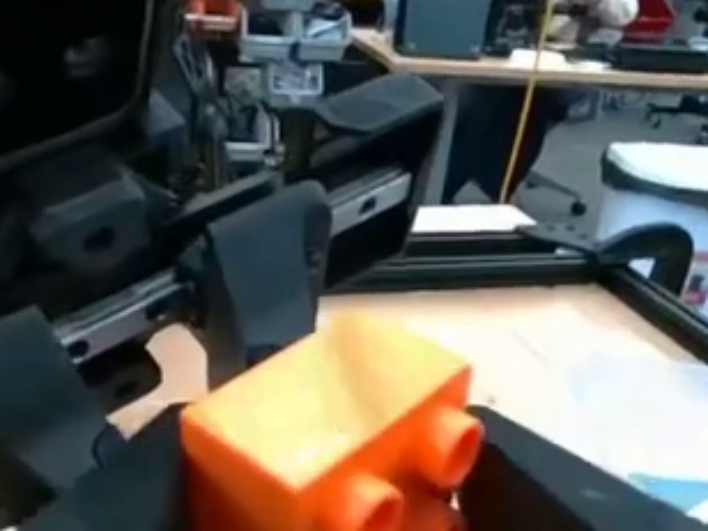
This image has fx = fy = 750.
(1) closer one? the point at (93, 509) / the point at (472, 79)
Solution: point at (93, 509)
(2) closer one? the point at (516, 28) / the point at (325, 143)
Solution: point at (325, 143)
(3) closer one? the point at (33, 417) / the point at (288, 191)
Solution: point at (33, 417)
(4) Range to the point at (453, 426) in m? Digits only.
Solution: 0.089
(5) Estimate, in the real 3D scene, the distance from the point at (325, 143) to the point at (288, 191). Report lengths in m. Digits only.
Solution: 0.024
